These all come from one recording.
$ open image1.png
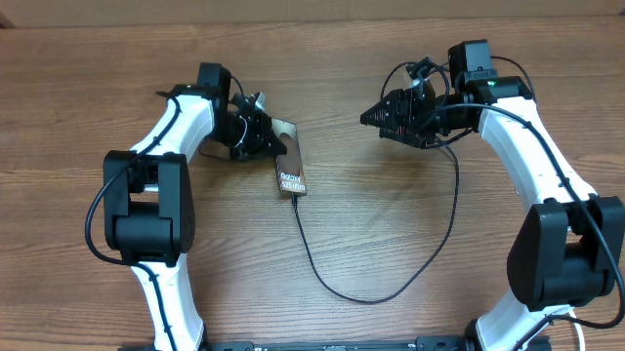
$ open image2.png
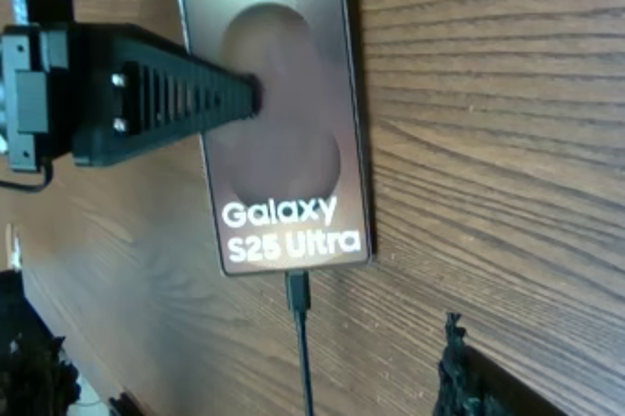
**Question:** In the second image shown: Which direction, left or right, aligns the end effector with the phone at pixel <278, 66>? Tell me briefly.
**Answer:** Looks like right.

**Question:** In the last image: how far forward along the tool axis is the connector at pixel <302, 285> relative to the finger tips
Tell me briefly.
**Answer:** 19.7 cm more.

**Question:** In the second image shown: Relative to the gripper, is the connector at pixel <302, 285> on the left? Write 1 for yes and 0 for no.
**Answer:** 0

